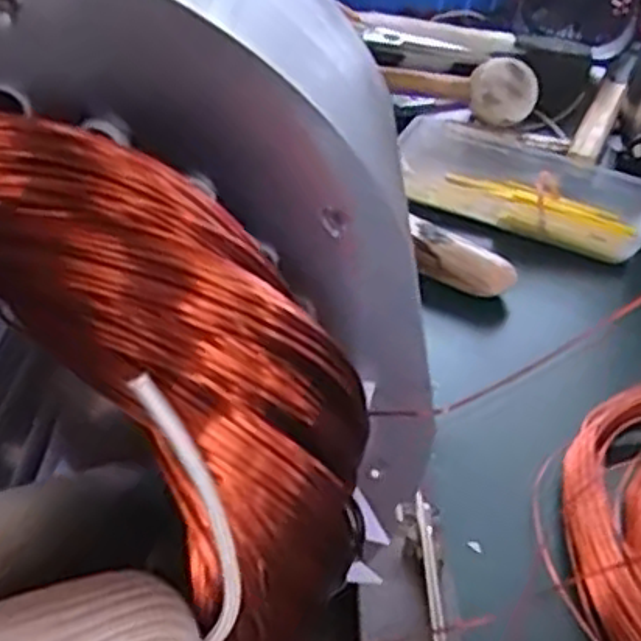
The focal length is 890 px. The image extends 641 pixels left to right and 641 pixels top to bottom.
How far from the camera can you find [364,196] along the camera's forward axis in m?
0.136

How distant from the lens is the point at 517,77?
58.1cm

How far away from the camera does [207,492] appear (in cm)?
11.7

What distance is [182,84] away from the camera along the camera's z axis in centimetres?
12.9

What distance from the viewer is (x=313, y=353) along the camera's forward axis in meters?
0.116

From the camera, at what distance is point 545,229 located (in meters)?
0.491

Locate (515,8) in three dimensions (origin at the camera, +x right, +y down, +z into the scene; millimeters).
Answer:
(184, -291, 836)

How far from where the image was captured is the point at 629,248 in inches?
18.45

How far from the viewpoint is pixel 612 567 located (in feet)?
0.924

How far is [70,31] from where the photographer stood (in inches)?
4.95
